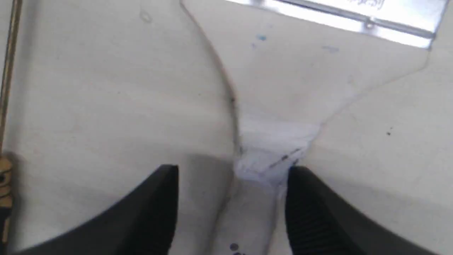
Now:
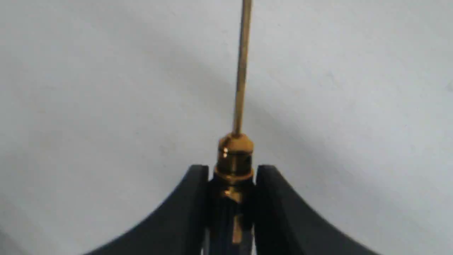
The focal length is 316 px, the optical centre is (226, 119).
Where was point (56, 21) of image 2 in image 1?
out of view
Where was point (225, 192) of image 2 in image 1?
on the gripper
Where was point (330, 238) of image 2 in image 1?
on the gripper
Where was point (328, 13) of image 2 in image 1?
out of view
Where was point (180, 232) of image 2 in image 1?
on the gripper
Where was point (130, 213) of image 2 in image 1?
out of view
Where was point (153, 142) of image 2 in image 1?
out of view
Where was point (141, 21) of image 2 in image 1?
out of view
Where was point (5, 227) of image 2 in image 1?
out of view
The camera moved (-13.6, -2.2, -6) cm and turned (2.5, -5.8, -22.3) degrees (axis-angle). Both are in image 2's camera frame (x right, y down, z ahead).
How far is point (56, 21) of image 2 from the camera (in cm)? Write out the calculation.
In image 1: out of view, so can't triangulate
Depth by eye ≈ 23.7 cm
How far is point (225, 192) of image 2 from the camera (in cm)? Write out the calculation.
In image 1: it moves with the camera, so can't triangulate
Depth by eye ≈ 9.8 cm
